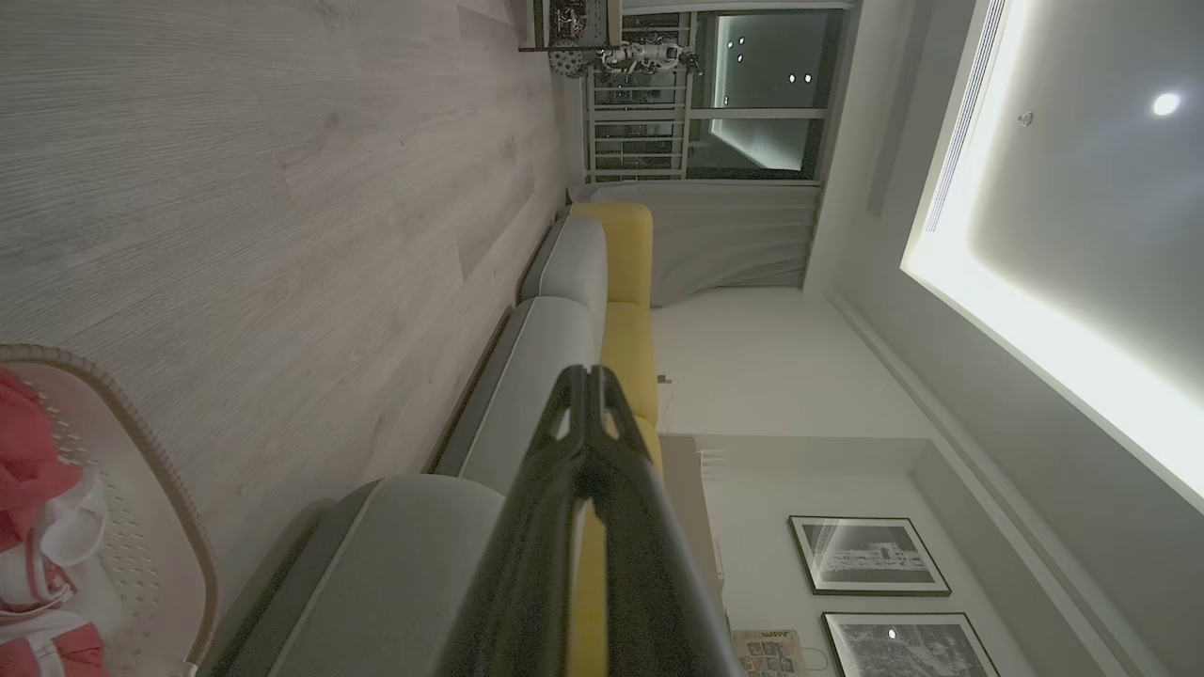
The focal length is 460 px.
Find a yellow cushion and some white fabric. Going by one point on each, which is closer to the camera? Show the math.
Yellow cushion: at (625, 217), depth ≈ 308.3 cm
White fabric: at (734, 227), depth ≈ 397.4 cm
Depths: 308.3 < 397.4
Closer to the camera: yellow cushion
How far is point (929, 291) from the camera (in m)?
2.994
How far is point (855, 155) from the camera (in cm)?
372.2
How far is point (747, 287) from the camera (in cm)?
425.4
